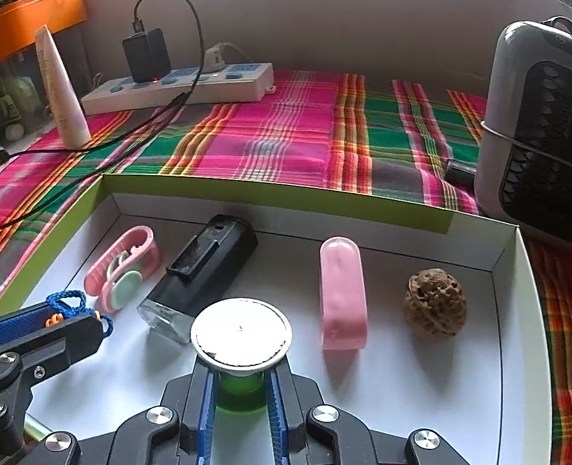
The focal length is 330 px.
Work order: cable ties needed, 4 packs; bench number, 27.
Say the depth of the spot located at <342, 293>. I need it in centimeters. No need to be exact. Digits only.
13
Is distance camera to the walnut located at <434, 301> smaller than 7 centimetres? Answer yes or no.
No.
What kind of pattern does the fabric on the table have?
The fabric has a colourful plaid pattern.
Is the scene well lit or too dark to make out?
Well lit
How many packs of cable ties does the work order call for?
4 packs
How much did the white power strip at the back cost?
I can't tell from the photo what the power strip cost.
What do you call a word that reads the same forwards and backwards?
A word that reads the same both ways is called a palindrome.
